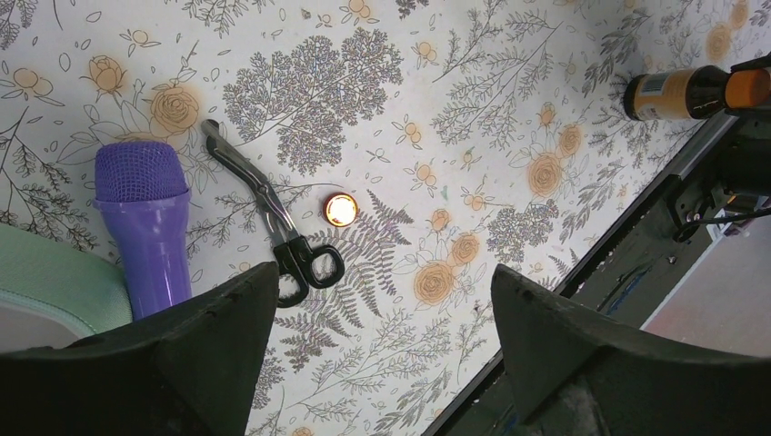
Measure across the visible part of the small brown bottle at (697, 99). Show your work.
Real span ≈ 4.2 cm
Edges: (694, 69), (700, 118)
Apparent span = sqrt((700 - 694)^2 + (118 - 69)^2) = 49 px
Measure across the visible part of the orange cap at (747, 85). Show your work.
Real span ≈ 2.8 cm
Edges: (747, 70), (747, 106)
Apparent span = 106 - 70 = 36 px
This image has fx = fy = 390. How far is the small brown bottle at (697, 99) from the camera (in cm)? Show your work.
Depth = focal length * real span / apparent span = 390 * 4.2 / 49 = 33.4 cm
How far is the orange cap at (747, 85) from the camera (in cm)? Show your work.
Depth = focal length * real span / apparent span = 390 * 2.8 / 36 = 30.3 cm
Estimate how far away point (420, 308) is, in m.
0.348
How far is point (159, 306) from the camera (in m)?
0.235
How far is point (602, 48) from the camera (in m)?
0.362
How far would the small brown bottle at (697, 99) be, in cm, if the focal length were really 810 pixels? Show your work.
Depth = focal length * real span / apparent span = 810 * 4.2 / 49 = 69.4 cm
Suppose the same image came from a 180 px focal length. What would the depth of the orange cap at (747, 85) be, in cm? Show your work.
Depth = focal length * real span / apparent span = 180 * 2.8 / 36 = 14.0 cm
